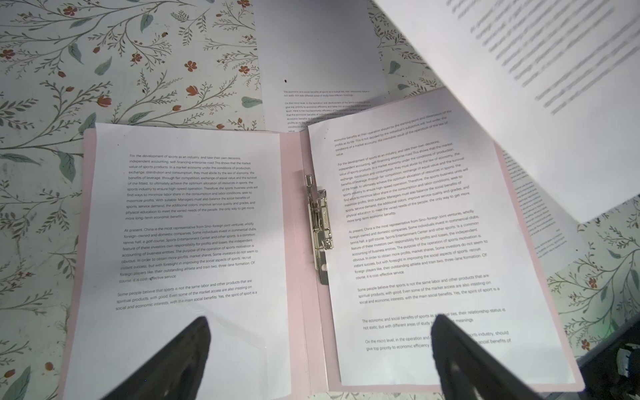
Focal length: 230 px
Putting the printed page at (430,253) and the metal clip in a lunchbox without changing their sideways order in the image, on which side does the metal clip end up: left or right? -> left
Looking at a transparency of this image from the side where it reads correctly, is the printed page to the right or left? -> right
